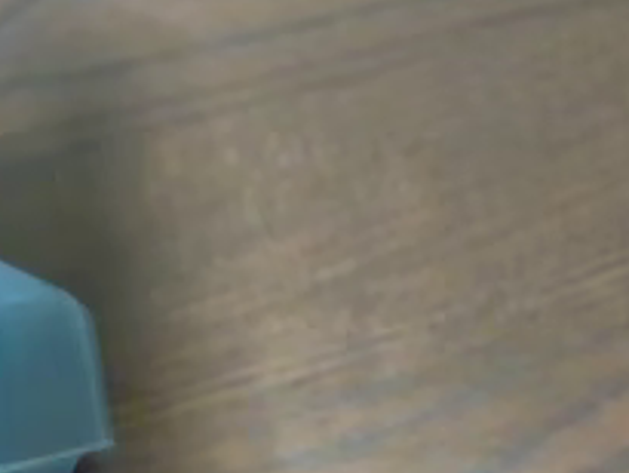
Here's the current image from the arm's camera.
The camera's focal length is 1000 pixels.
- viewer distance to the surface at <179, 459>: 0.399 m.
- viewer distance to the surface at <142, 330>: 0.413 m.
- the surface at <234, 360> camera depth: 0.401 m.
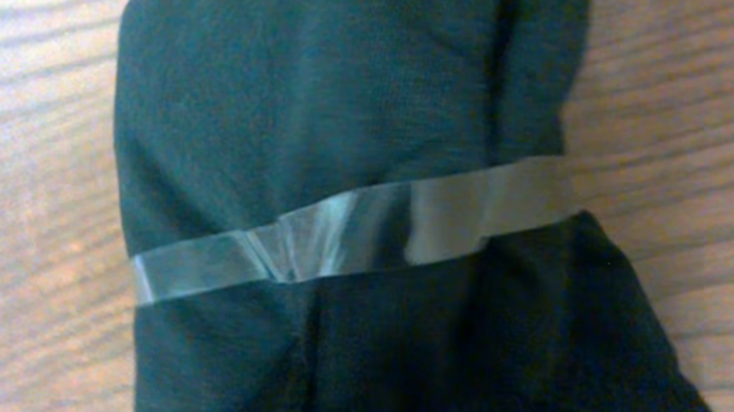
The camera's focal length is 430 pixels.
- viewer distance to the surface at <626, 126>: 0.113 m.
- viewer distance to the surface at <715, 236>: 0.105 m.
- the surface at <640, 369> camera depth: 0.097 m.
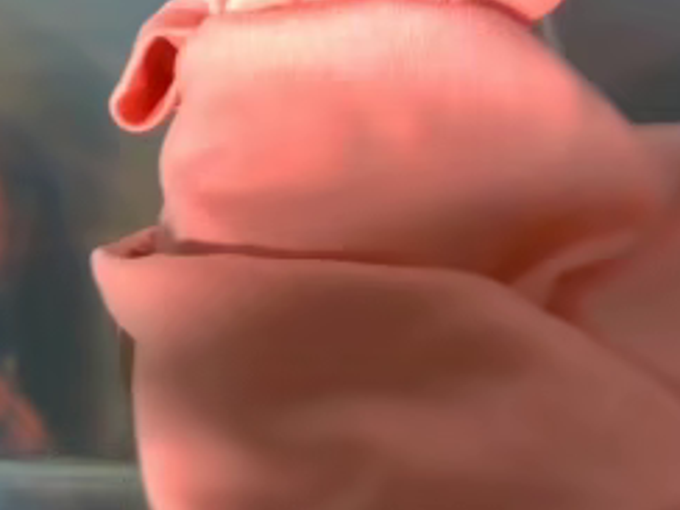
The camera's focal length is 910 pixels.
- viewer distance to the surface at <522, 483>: 0.096 m.
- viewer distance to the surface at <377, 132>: 0.110 m.
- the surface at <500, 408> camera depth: 0.099 m.
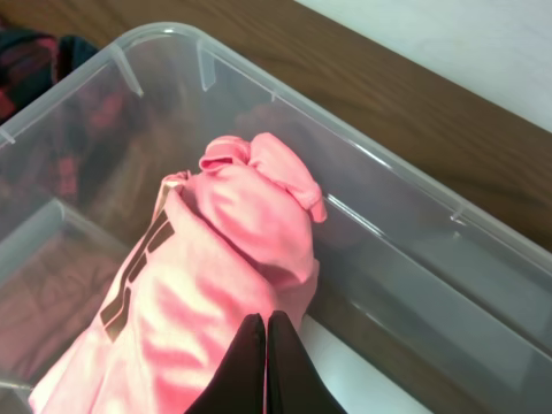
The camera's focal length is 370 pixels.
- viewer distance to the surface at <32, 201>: 0.157 m.
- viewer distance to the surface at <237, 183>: 0.150 m.
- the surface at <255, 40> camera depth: 0.342 m.
